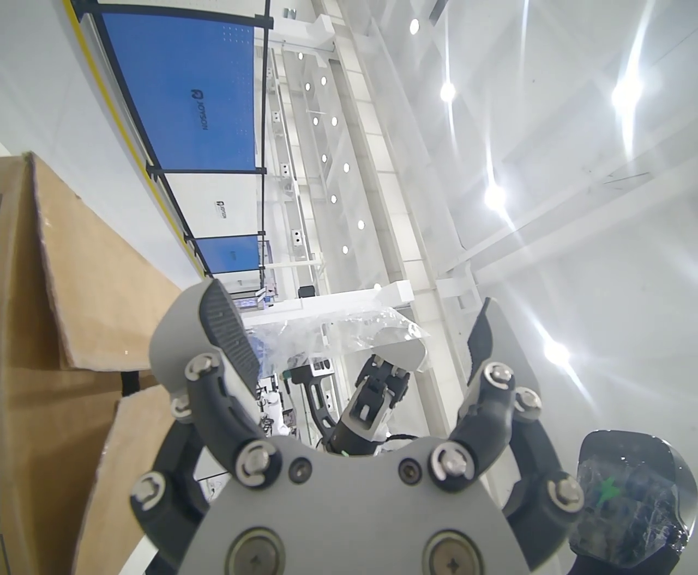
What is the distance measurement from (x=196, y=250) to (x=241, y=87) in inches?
111.72

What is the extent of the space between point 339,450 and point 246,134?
2.880 m

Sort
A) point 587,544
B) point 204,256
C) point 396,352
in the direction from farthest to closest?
point 204,256
point 587,544
point 396,352

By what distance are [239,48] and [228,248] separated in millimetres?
3071

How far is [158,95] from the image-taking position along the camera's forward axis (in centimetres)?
188.3

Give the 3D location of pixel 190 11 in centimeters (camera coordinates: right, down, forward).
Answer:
(-103.6, -171.4, 145.3)

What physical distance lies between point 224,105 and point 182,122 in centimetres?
40.4

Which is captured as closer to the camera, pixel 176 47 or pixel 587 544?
pixel 587 544

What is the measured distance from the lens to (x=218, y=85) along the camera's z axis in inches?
76.32

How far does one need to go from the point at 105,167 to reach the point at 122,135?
1.507 ft

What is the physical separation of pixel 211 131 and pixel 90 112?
922 mm

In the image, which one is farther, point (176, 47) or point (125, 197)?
point (125, 197)

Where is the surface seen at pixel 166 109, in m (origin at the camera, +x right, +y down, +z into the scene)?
(-1.548, -1.442, 1.998)

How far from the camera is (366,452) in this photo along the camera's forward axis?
26.4 cm

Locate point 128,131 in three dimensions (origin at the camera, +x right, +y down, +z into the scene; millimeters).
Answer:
(-1909, -1303, 2045)

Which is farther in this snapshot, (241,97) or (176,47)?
(241,97)

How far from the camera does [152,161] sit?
241.4cm

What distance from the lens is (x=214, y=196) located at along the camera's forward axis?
3.083 meters

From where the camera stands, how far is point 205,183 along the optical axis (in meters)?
2.863

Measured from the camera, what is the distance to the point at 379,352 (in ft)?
0.904

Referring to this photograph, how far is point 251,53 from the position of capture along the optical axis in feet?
5.857

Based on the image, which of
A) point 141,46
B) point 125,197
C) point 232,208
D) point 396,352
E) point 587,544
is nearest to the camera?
point 396,352

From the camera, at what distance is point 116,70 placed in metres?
1.641
